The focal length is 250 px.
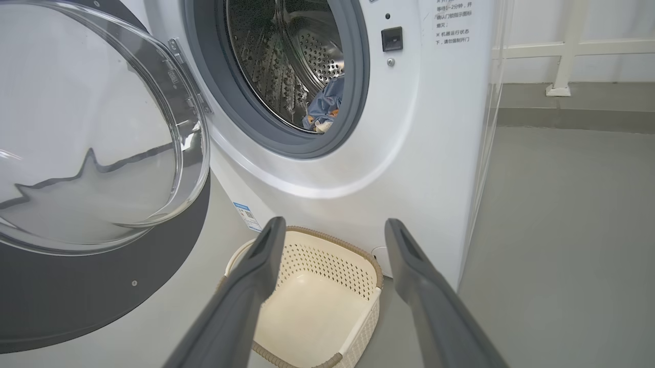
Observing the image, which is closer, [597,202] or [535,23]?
[597,202]

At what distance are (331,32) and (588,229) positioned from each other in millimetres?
734

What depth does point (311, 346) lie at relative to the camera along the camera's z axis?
0.476 m

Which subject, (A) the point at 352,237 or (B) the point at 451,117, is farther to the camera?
(A) the point at 352,237

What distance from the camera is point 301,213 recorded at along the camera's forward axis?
54.3 cm

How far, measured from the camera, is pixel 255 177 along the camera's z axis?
547mm

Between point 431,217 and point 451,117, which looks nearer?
point 451,117

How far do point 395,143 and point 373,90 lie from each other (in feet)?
0.239

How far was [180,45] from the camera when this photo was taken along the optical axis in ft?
1.443

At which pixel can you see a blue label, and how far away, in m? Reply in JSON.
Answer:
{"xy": [248, 217], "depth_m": 0.714}

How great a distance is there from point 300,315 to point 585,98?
107.4 cm

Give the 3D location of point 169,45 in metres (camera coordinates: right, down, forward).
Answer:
(-0.285, -0.249, 0.445)

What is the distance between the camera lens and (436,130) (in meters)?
0.282

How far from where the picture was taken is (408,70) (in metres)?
0.273

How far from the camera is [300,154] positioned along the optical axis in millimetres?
456

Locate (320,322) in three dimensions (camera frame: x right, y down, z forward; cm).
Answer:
(-1.2, 29.1, 51.3)

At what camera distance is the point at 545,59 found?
2.648 ft

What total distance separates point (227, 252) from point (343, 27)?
25.86 inches
